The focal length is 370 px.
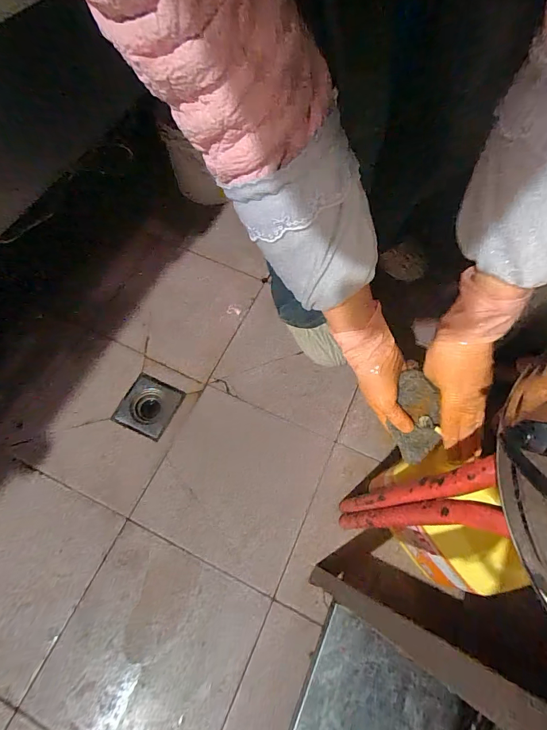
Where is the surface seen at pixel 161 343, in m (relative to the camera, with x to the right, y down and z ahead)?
(-0.261, -0.050, 0.860)

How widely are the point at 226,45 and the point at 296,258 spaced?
0.505ft

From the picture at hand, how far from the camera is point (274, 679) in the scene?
0.586 meters

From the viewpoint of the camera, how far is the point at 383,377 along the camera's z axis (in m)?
0.444

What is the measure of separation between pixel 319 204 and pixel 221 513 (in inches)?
23.03

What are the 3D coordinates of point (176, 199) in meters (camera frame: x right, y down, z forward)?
(-0.256, -0.434, 0.971)

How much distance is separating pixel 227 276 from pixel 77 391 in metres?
0.433

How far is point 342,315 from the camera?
1.353 ft

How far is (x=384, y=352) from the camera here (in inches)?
17.46

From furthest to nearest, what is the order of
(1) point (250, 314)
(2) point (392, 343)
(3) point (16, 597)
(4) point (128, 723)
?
1. (1) point (250, 314)
2. (3) point (16, 597)
3. (4) point (128, 723)
4. (2) point (392, 343)

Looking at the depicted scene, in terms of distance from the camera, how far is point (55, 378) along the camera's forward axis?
2.448 ft

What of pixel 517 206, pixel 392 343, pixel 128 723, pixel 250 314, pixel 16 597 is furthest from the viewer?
pixel 250 314

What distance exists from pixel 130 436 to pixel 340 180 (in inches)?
25.99

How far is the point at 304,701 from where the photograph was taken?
472mm

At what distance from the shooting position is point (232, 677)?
1.931ft

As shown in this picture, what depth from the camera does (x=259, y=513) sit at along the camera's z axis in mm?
687

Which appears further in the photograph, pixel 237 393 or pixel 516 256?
pixel 237 393

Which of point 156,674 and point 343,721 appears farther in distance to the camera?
point 156,674

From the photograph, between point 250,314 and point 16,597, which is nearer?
point 16,597

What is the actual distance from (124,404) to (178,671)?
0.480 meters

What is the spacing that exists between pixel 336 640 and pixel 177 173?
1018 mm

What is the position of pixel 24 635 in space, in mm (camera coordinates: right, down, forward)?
(-412, 449, 614)

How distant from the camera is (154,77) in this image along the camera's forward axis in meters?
0.227
